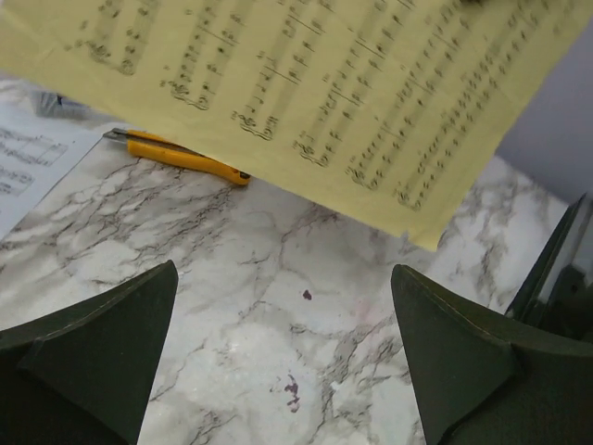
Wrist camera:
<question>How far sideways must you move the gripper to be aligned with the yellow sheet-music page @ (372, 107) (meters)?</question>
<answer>right by 0.053 meters</answer>
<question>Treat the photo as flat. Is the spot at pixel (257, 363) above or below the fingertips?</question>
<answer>below</answer>
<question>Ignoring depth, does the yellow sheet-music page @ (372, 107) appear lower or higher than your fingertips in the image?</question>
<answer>higher</answer>
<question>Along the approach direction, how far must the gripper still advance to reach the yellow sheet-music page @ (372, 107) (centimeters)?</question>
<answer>approx. 12.7 centimeters</answer>
